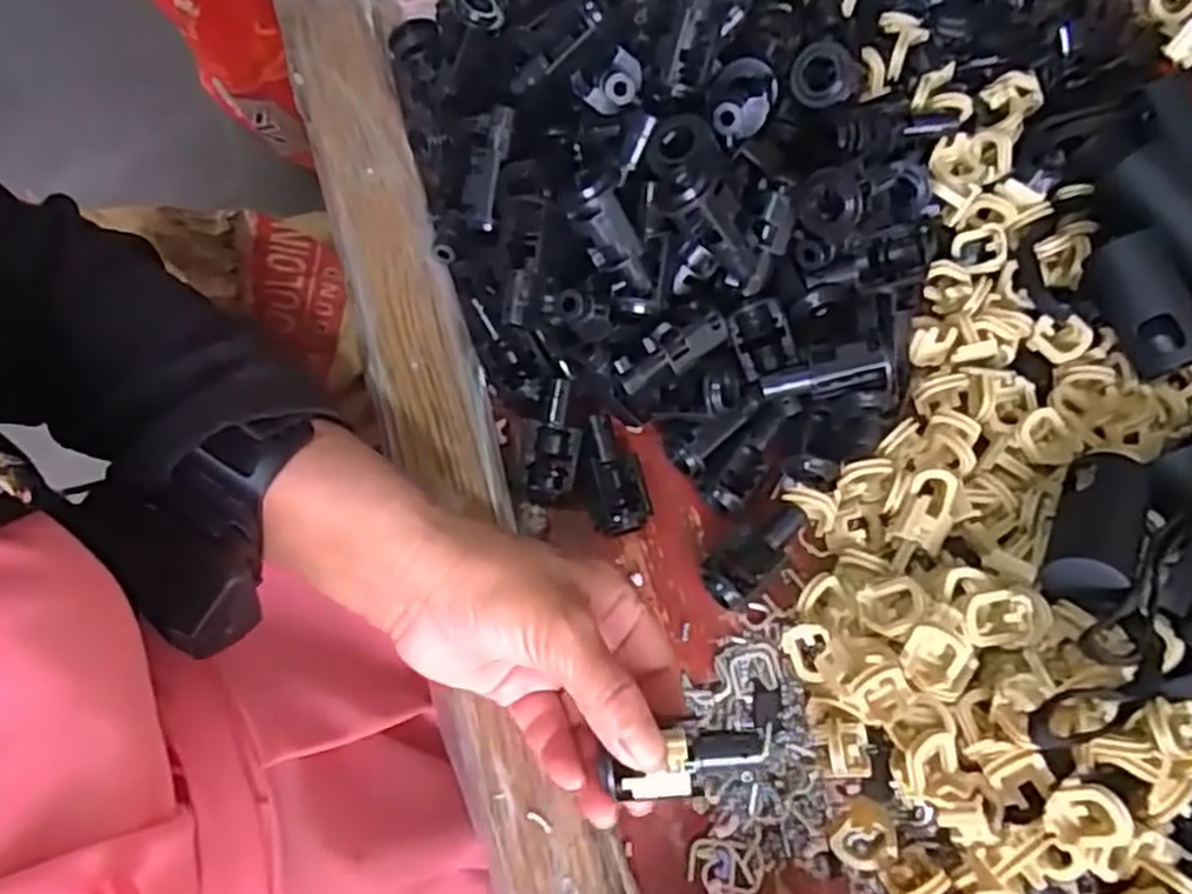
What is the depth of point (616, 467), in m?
0.357
